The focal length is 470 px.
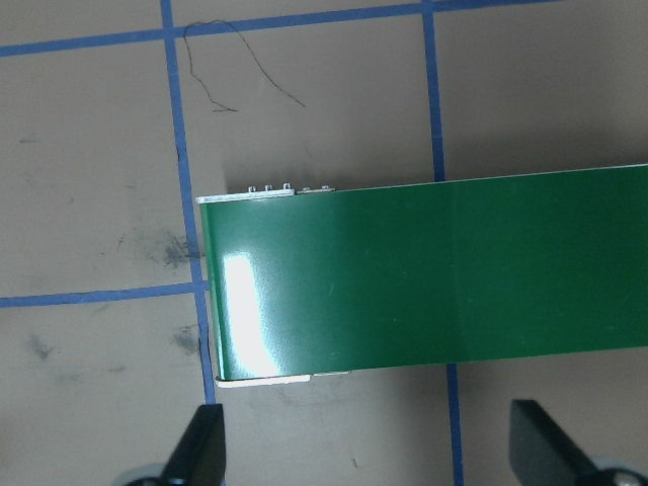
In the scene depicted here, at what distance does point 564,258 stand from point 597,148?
13.2cm

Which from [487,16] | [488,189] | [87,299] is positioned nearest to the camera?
[488,189]

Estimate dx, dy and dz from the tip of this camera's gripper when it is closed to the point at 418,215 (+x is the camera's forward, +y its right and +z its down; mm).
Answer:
(223, 62, -81)

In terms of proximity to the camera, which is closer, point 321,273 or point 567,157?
point 321,273

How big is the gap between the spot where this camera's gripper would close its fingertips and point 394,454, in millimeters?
353

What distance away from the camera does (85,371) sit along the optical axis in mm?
470

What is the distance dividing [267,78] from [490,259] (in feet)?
0.855

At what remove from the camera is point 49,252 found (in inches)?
18.06

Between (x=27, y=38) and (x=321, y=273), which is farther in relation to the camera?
(x=27, y=38)

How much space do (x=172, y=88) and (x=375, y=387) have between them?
350mm

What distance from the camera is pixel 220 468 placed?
140 millimetres

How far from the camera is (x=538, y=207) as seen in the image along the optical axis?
382 millimetres

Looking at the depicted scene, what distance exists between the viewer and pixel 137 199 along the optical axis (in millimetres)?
453

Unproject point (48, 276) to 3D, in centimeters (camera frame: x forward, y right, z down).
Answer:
(46.1, -27.7, 3.4)

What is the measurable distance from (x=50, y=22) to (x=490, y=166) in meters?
0.438

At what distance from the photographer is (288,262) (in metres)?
0.388

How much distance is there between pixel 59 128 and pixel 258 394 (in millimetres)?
323

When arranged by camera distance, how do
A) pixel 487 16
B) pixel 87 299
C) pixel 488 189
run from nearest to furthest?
pixel 488 189 < pixel 487 16 < pixel 87 299

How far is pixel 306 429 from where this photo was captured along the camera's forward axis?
0.472 metres

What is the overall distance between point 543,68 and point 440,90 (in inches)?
3.82

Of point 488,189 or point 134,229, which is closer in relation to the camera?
point 488,189

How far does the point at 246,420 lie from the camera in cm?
47.2

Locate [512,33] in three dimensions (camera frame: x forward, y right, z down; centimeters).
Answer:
(43.5, 17.1, -19.4)

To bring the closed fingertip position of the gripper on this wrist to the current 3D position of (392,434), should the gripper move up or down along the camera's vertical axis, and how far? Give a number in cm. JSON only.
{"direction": "down", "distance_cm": 13.6}

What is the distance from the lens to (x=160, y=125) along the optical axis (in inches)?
17.57

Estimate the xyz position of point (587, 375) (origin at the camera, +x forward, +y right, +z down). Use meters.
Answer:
(0.462, 0.257, 0.132)

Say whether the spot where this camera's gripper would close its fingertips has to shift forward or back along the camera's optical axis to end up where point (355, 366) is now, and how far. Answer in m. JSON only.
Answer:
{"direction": "forward", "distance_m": 0.233}
